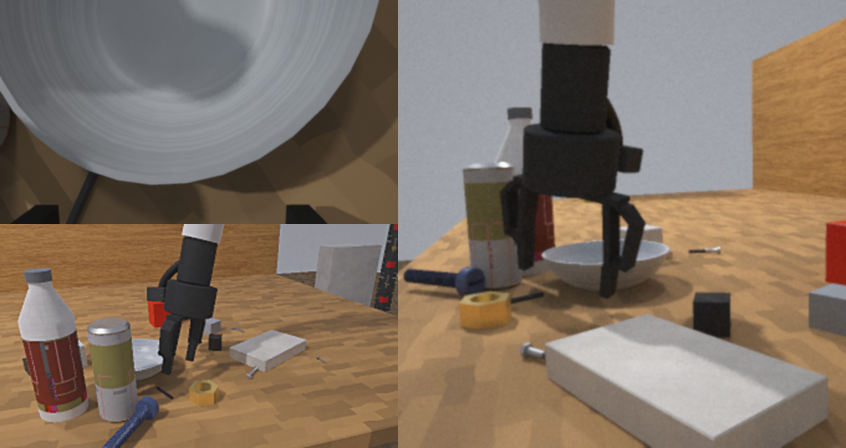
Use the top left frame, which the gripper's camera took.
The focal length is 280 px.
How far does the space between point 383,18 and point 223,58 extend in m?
0.06

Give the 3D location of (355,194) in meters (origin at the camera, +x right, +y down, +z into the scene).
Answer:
(0.062, 0.033, 0.112)

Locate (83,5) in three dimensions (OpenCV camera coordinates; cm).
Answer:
(-5.2, -4.8, 12.6)

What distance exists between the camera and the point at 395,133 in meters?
0.11

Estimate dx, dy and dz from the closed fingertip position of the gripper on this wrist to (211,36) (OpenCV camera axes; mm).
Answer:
(15, -72, 15)

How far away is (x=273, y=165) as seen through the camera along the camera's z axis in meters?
0.12

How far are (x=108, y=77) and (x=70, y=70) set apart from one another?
0.02 metres

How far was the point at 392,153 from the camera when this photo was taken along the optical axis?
10.8 cm

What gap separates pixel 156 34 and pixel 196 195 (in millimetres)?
73

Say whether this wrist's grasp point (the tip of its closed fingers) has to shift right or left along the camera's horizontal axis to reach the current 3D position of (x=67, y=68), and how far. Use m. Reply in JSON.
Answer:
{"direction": "left", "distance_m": 0.046}

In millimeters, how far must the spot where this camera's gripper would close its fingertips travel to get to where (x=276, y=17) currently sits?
86

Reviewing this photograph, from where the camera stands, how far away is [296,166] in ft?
0.38

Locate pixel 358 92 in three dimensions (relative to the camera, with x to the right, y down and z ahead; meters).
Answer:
(0.063, -0.008, 0.110)

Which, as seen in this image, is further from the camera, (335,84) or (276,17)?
(276,17)

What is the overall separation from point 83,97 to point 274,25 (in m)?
0.08

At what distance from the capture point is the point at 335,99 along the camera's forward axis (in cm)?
11.2

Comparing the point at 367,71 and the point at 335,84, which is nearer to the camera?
the point at 335,84

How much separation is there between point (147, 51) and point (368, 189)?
10.7cm

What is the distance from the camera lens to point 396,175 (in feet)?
0.35

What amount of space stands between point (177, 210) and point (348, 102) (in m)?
0.09

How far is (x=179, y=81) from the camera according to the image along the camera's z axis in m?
0.12

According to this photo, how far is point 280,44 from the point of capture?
0.345ft

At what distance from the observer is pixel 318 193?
114 millimetres
